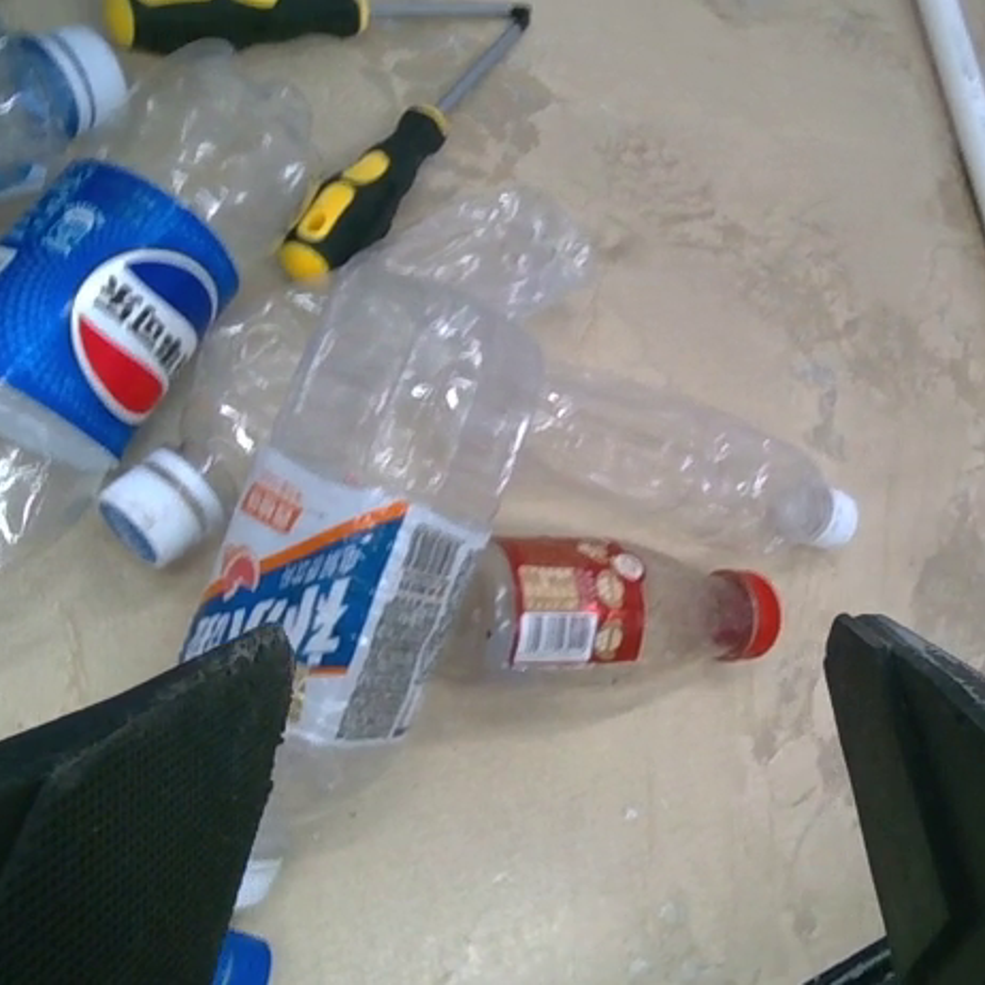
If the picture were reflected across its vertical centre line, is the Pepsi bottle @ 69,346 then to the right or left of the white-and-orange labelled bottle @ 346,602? right
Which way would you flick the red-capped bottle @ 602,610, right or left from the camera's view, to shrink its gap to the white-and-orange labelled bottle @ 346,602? left
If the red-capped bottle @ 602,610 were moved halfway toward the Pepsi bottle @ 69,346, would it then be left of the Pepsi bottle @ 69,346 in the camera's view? no
